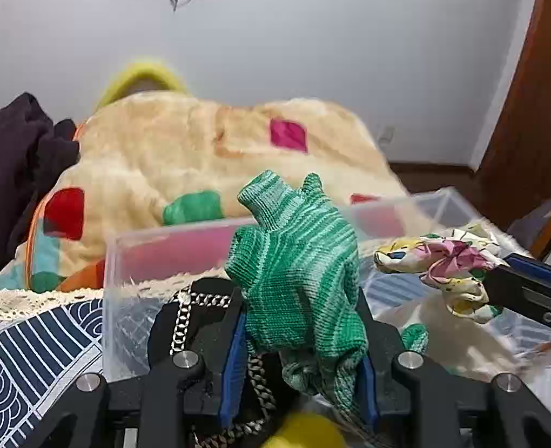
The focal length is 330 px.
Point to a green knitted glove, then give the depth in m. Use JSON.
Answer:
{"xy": [299, 274], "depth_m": 0.097}

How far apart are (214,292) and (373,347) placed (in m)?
0.101

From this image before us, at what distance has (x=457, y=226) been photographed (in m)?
0.236

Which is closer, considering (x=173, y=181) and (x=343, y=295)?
(x=343, y=295)

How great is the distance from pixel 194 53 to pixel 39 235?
1.071m

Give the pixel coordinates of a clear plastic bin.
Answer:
(170,242)

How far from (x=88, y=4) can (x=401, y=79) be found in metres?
1.546

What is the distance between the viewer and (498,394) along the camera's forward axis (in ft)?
0.192

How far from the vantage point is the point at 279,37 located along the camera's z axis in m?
1.269

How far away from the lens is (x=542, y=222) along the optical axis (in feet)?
4.222

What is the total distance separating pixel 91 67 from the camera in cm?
110.7

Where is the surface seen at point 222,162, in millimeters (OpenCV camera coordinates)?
(-95, -109, 580)

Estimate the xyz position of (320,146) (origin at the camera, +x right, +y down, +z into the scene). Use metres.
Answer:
(0.094, -0.164, 0.687)

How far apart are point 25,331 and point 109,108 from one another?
57.9cm

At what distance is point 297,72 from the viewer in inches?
55.07

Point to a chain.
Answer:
[180, 333]

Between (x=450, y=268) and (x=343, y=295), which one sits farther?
(x=450, y=268)

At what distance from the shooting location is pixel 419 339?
0.115m

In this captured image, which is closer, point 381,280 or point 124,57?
point 381,280

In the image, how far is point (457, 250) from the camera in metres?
0.134
